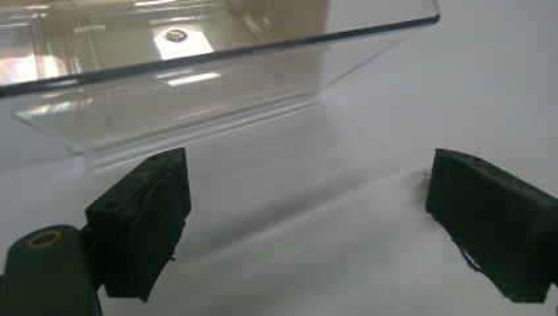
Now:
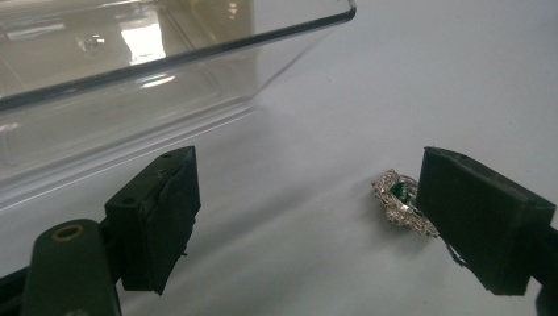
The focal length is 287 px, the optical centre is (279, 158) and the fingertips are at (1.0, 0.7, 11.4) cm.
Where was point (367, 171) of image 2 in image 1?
[416, 165]
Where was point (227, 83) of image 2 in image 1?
[294, 78]
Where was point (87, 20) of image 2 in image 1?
[169, 17]
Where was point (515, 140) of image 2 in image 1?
[552, 151]
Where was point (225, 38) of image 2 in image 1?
[293, 35]
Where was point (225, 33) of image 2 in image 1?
[294, 30]
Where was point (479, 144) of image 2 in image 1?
[516, 151]
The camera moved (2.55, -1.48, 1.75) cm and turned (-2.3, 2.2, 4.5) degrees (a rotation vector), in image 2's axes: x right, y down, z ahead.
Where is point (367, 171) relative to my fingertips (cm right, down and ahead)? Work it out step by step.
Match in image 1: (416, 165)
Lens distortion: small
Corrected for the turn = (416, 165) rotated by (2.3, -2.2, -4.5) degrees = (402, 143)
Shift in x = 402 - 367 = 35 px
Pixels from centre = 402 - 279 = 123 px
Depth = (focal length · move right - pixels from centre · move ahead) / shift = (287 · 2.55 - 123 · 1.75) / 35 = (731.85 - 215.25) / 35 = 516.6 / 35 = 14.8 cm
Right of the camera = (x - centre x) · depth / focal length = (367 - 279) · 14.8 / 287 = 4.5 cm
Down from the camera = (y - centre y) · depth / focal length = (171 - 158) · 14.8 / 287 = 0.7 cm
Offset = (right, down, depth) - fingertips = (4.5, 0.7, 14.8) - (1.0, 0.7, 11.4) = (3.5, 0.0, 3.4) cm
Would the fingertips close on that exact spot? no
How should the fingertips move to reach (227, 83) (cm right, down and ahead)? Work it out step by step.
Match in image 1: (294, 78)
Lens distortion: small
Corrected for the turn = (294, 78) rotated by (2.3, -2.2, -4.5) degrees = (276, 65)
Shift in x = 276 - 227 = 49 px
Pixels from centre = 276 - 279 = -3 px
Depth = (focal length · move right - pixels from centre · move ahead) / shift = (287 · 2.55 - (-3) · 1.75) / 49 = (731.85 - (-5.25)) / 49 = 737.1 / 49 = 15.0 cm
Right of the camera = (x - centre x) · depth / focal length = (227 - 279) · 15.0 / 287 = -2.7 cm
Down from the camera = (y - centre y) · depth / focal length = (83 - 158) · 15.0 / 287 = -3.9 cm
Offset = (right, down, depth) - fingertips = (-2.7, -3.9, 15.0) - (1.0, 0.7, 11.4) = (-3.7, -4.6, 3.6) cm
Would the fingertips close on that exact spot? no
